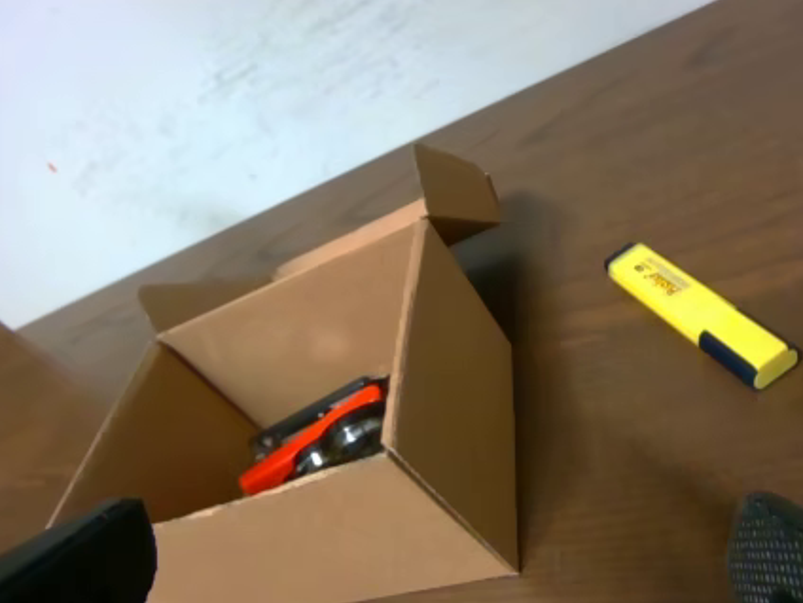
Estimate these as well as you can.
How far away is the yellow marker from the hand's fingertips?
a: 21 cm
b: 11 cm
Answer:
a: 21 cm
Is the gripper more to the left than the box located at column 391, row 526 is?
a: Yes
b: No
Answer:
b: No
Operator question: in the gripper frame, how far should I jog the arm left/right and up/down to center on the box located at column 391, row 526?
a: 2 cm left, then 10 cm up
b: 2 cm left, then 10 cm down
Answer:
b: 2 cm left, then 10 cm down
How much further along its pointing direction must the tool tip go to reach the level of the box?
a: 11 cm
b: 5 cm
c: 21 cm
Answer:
a: 11 cm
